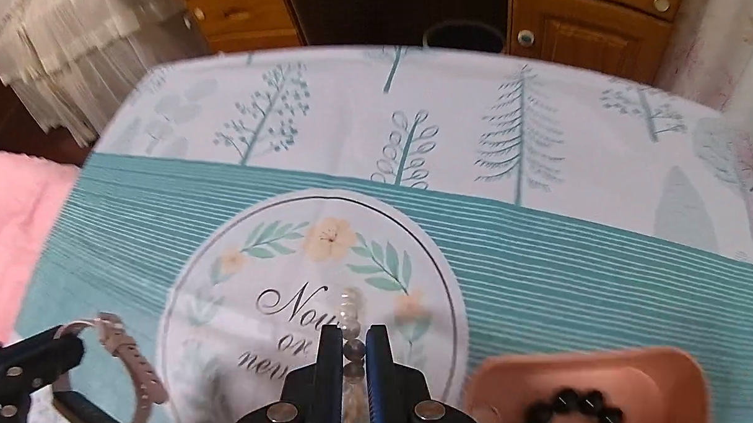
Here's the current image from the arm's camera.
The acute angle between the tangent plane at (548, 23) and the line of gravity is 2°.
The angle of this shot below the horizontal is 58°.
